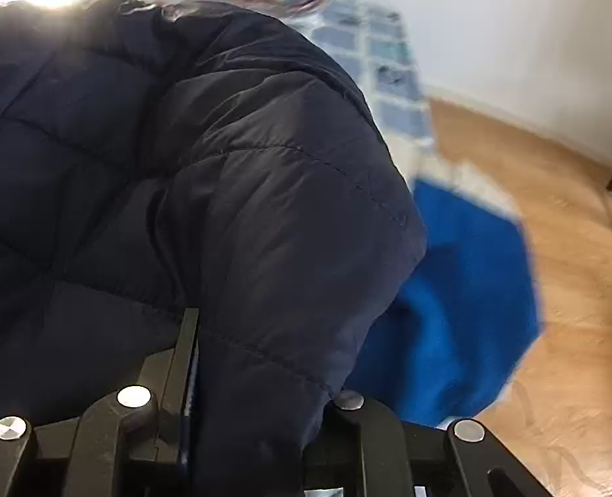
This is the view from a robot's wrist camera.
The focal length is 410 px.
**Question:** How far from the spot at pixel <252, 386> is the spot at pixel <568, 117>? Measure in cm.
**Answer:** 190.1 cm

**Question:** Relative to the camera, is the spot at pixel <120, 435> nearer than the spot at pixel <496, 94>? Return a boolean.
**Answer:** true

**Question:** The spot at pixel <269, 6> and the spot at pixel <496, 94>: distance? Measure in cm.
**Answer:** 102.6 cm

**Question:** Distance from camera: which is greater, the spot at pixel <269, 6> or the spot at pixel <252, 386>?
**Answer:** the spot at pixel <269, 6>

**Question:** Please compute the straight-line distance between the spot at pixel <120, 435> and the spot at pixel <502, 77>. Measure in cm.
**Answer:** 171.7 cm

